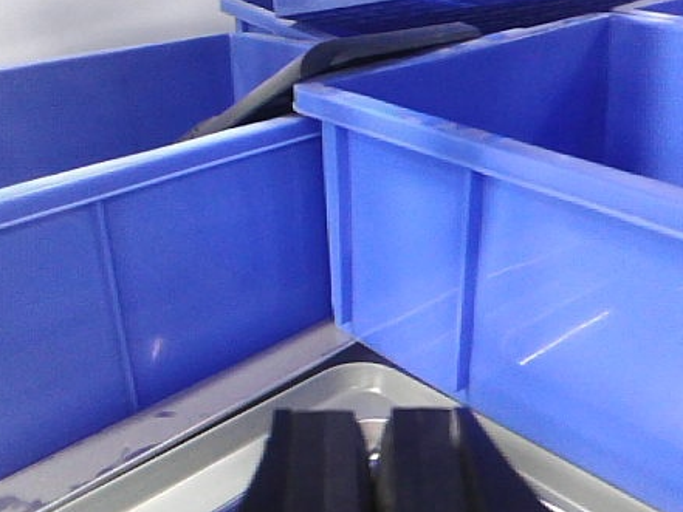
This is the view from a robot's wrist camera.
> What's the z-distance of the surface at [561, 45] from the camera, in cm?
Around 62.5 cm.
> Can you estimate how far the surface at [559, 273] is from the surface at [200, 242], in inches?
Around 8.4 in.
